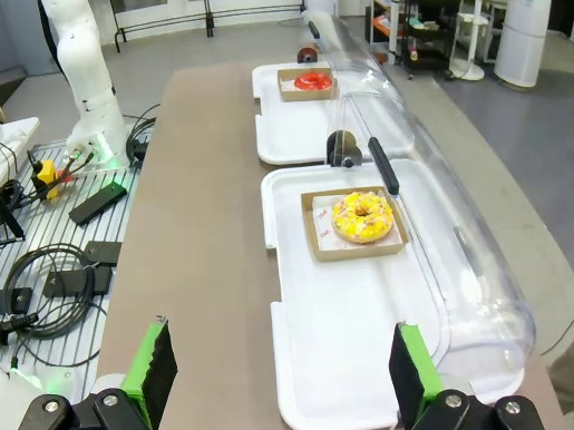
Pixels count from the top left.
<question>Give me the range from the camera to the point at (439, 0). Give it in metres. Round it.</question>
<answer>2.7 metres</answer>
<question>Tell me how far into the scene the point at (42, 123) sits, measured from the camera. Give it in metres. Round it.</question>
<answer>2.8 metres</answer>
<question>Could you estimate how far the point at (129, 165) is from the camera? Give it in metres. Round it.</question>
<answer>1.0 metres</answer>
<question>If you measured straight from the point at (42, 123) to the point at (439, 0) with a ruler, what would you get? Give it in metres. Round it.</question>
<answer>3.3 metres</answer>
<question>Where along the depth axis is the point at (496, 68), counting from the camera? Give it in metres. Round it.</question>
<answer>3.1 metres</answer>
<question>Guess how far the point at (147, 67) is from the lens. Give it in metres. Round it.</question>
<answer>3.2 metres</answer>
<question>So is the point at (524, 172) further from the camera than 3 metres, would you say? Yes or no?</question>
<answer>No</answer>
